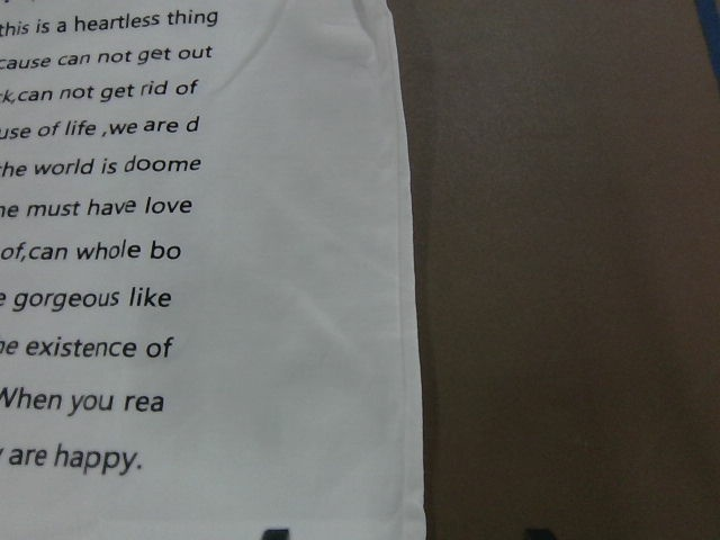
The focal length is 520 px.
How far is the T-shirt at (225, 281) from where the picture was taken? Round it. Write numbers in words.
twenty-three centimetres

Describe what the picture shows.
A piece of white fabric printed with lines of black English text lies on a plain brown surface, with a bit of blue at the top right corner.

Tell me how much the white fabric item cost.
Can't tell from the photo.

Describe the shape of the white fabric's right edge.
It is a long, nearly straight edge with a slight curve.

